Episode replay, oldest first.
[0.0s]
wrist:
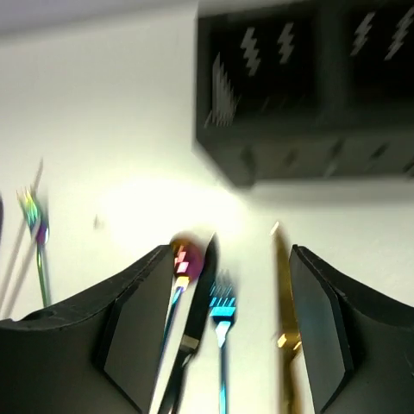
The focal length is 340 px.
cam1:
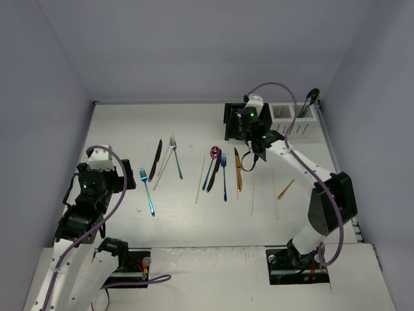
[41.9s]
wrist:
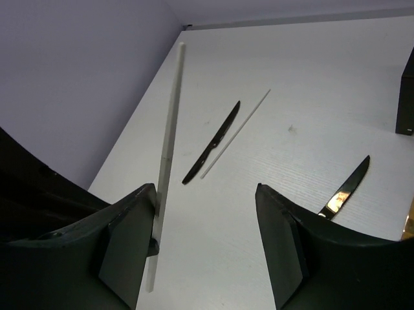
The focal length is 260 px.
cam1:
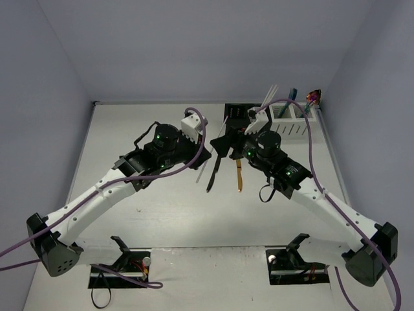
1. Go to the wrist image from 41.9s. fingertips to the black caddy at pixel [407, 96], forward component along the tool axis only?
About 16.4cm, forward only.
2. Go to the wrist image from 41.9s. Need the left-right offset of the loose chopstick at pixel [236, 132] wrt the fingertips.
I'd say 6.4cm right.
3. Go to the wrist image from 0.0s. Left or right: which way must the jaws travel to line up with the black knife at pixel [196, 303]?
Should be left.
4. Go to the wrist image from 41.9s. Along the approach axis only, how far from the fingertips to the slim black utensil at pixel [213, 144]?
The slim black utensil at pixel [213, 144] is 28.8cm ahead.
